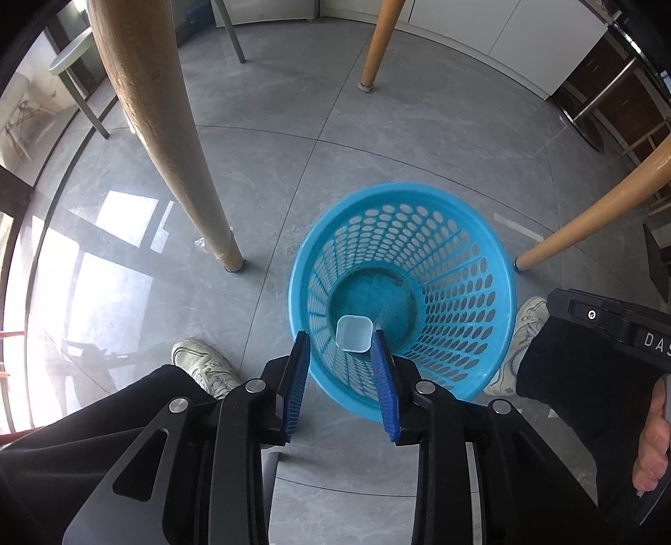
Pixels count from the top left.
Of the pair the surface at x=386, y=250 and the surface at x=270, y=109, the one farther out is the surface at x=270, y=109.
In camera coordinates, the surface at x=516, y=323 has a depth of 0.493 m.
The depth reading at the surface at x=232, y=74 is 0.606 m.
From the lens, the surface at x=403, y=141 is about 0.580 m away.
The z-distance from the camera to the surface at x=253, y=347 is 0.463 m.
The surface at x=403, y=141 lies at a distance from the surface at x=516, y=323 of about 0.527 m.
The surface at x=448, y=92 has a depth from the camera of 0.649 m.
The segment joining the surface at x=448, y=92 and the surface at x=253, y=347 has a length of 0.952 m.
